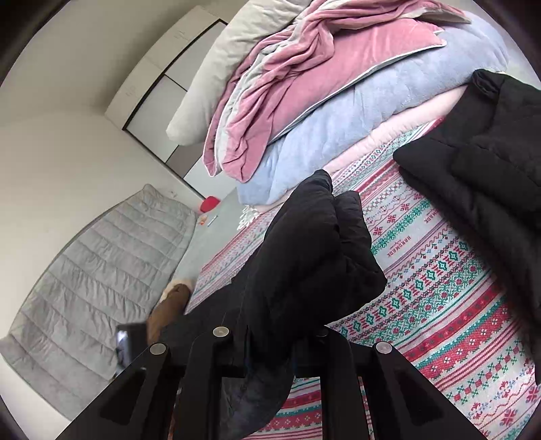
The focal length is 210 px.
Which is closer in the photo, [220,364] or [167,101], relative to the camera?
[220,364]

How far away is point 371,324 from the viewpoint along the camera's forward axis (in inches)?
7.93

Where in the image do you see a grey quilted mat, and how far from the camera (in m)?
(95, 271), 0.744 m

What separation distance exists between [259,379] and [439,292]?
194mm

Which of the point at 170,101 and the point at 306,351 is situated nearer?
the point at 306,351

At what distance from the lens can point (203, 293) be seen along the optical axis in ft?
2.065

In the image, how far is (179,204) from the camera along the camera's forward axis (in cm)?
156.6

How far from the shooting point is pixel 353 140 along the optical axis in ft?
1.276

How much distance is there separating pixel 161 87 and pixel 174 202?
1.290 metres

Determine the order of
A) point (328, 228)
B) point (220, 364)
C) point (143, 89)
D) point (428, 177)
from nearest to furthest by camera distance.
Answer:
point (220, 364) < point (328, 228) < point (428, 177) < point (143, 89)

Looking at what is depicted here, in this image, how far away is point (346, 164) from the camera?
44.7cm

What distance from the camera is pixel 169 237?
1267 mm

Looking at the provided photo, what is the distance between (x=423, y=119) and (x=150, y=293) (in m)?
1.215

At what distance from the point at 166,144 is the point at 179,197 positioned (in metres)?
0.650

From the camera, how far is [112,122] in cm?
162.8

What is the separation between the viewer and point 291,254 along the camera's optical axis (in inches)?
3.57

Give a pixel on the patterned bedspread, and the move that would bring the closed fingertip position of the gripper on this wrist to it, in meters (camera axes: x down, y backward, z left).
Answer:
(440, 298), offset (0.028, -0.026, -0.170)

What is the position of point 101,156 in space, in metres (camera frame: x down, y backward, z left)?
(-0.676, -1.266, 1.473)

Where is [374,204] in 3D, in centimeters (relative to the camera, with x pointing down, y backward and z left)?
(-5.2, -32.8, -17.5)

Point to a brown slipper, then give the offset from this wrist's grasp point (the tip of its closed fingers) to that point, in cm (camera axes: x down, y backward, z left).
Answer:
(169, 305), offset (20.3, -50.3, 35.3)
